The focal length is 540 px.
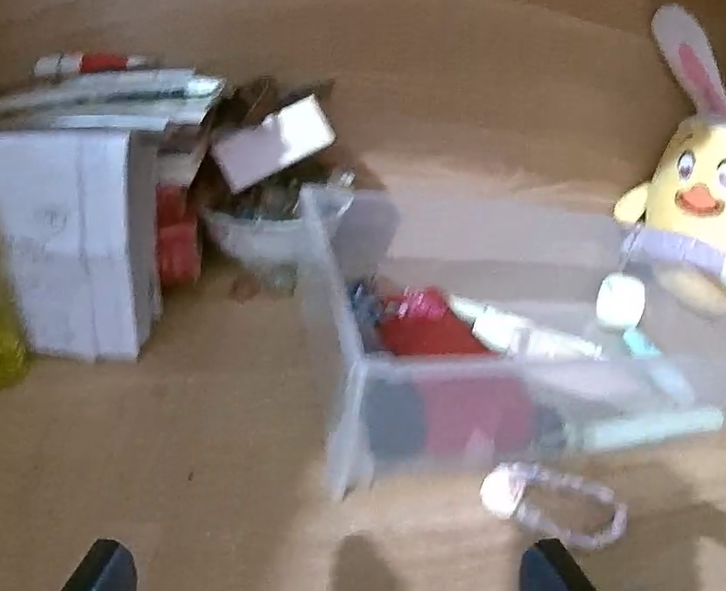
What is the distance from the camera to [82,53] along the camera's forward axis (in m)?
0.324

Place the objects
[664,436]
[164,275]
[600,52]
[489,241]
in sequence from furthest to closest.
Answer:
[600,52]
[489,241]
[164,275]
[664,436]

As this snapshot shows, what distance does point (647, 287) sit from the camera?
367 mm

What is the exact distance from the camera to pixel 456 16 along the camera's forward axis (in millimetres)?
377

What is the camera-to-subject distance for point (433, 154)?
438 mm

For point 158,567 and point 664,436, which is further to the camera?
point 664,436

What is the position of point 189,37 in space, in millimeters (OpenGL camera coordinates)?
(-119, 193, -346)

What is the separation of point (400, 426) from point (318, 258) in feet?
0.299

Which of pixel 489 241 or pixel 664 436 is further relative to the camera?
pixel 489 241

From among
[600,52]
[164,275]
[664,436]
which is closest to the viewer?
[664,436]

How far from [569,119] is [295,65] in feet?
0.785

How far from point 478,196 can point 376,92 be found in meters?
0.132

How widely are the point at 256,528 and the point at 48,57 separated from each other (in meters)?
0.351

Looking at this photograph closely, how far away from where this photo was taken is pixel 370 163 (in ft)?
1.413

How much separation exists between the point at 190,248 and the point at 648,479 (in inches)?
11.92

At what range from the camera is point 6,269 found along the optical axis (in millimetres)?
249

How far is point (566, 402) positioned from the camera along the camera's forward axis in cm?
22.6

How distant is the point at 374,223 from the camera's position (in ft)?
1.088

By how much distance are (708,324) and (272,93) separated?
12.48 inches

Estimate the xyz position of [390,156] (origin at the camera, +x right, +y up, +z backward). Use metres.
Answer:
(0.023, 0.114, -0.431)

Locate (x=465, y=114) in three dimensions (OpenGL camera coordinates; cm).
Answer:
(8.5, 15.2, -42.4)

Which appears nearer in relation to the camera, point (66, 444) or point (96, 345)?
point (66, 444)

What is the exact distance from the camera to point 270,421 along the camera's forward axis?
0.262 metres
